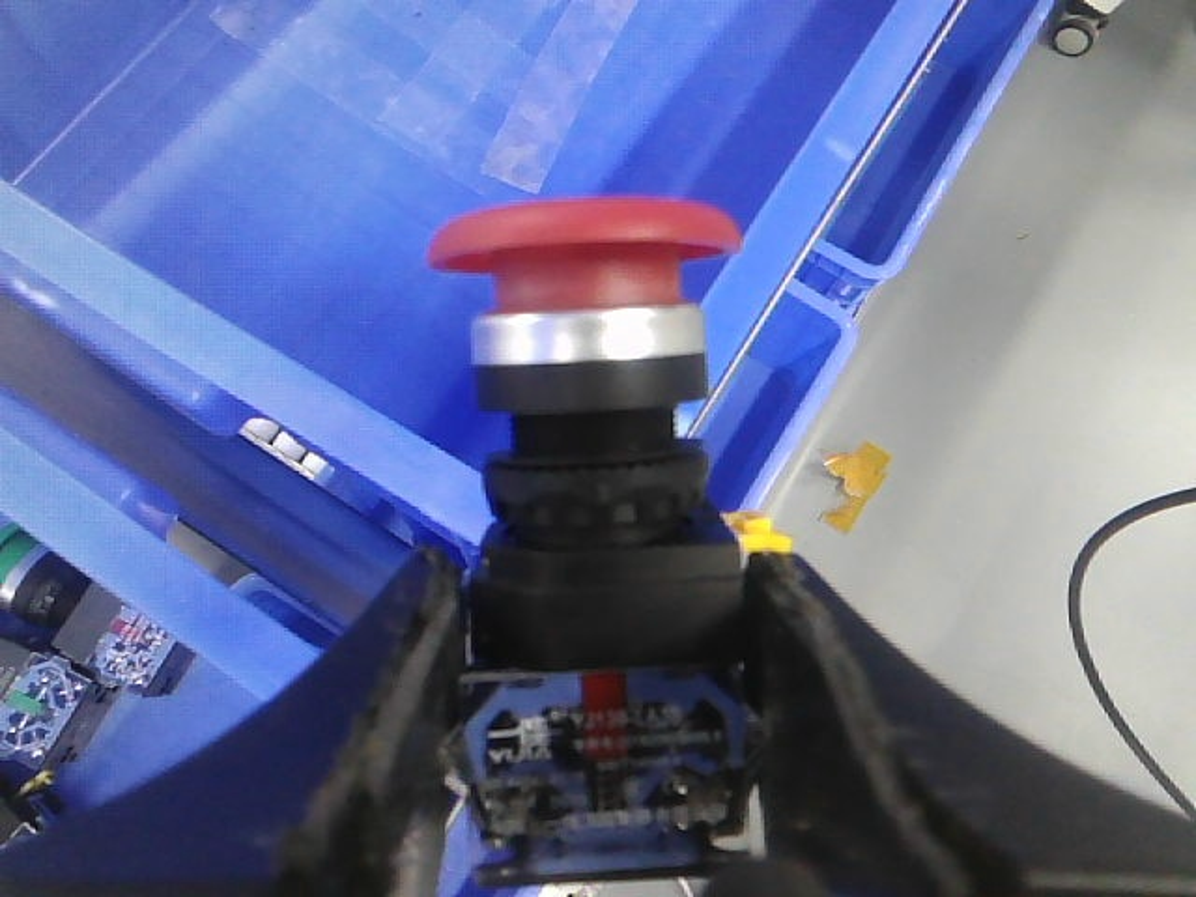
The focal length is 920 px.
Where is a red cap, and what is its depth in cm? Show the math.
Position in the image: (612, 251)
Endpoints: (430, 261), (738, 247)
Size in pixels = sqrt((738 - 430)**2 + (261 - 247)**2) = 308 px
Physical size ~ 3.9 cm
Distance = focal length * physical size / size in pixels = 920 * 3.9 / 308 = 11.6 cm
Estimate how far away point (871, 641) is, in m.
0.097
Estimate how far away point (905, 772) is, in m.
0.074
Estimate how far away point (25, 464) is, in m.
0.219
